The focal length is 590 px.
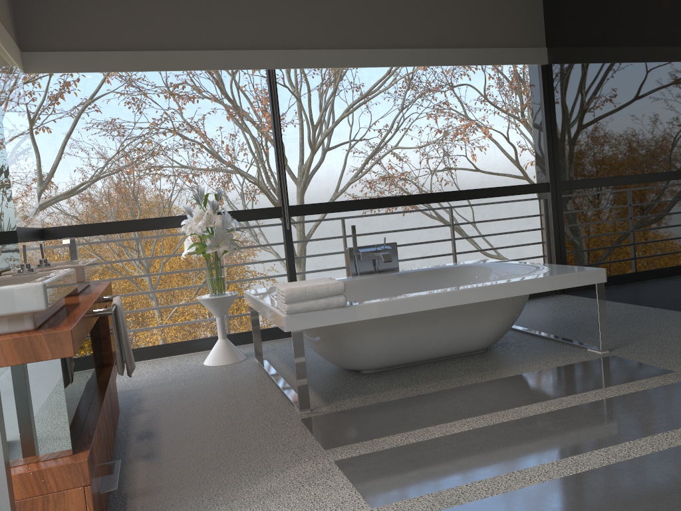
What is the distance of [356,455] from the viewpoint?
2.38 m

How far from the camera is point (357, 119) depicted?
22.2 feet

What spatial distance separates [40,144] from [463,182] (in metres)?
4.81

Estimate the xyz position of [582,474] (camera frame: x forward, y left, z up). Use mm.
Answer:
(2032, -835, -775)

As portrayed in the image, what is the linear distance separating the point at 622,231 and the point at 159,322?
3451 centimetres

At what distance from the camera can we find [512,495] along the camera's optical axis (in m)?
1.94

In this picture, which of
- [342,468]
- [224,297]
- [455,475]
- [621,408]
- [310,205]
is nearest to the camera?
[455,475]

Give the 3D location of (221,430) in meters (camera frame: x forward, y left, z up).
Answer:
(2.82, 0.57, -0.86)

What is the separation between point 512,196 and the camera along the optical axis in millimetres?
7379

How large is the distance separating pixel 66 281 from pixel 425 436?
157 cm

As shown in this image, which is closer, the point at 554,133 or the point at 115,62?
the point at 115,62

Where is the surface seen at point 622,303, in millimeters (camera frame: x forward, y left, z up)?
(4939, -2359, -453)

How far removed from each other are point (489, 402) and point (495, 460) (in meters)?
0.66

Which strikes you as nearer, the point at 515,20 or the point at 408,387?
the point at 408,387

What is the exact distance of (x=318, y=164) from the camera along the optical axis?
1838 cm

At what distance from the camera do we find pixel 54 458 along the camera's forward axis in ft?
5.98

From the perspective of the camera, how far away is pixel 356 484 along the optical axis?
6.98ft

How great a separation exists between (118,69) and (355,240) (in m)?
2.17

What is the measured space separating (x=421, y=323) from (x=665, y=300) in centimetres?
234

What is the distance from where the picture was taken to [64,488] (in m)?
1.77

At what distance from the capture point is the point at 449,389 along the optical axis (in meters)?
3.10

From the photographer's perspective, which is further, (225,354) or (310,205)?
(310,205)

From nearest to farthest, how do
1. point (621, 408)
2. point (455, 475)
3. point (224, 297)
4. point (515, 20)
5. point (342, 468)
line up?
1. point (455, 475)
2. point (342, 468)
3. point (621, 408)
4. point (224, 297)
5. point (515, 20)
